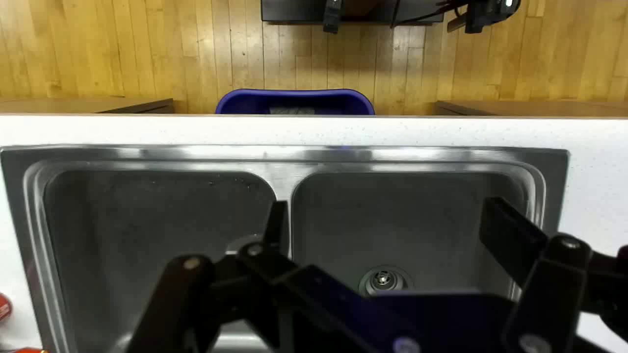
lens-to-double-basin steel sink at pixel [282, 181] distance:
21 inches
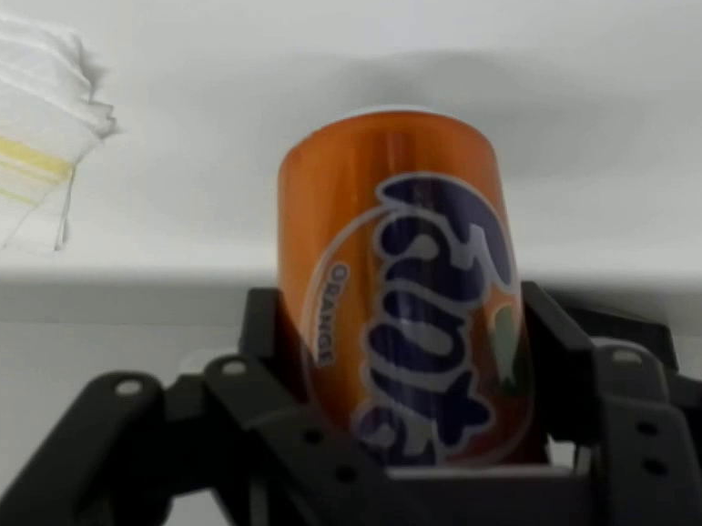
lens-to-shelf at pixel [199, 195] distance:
10 inches
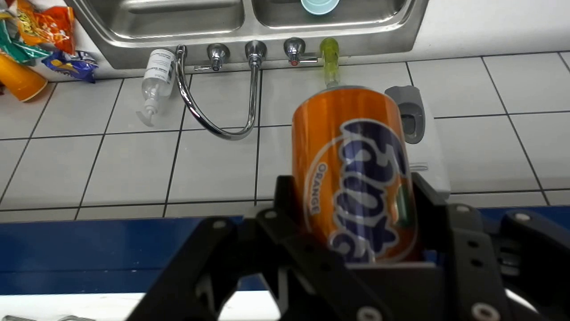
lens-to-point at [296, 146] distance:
6 inches
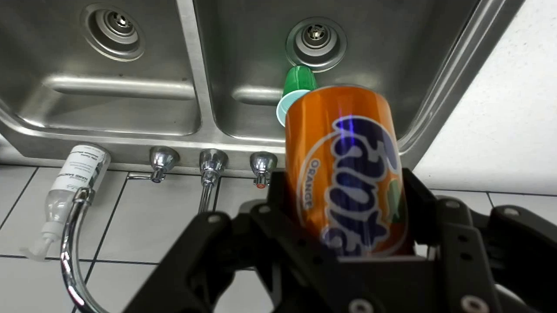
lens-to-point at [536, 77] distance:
19 inches
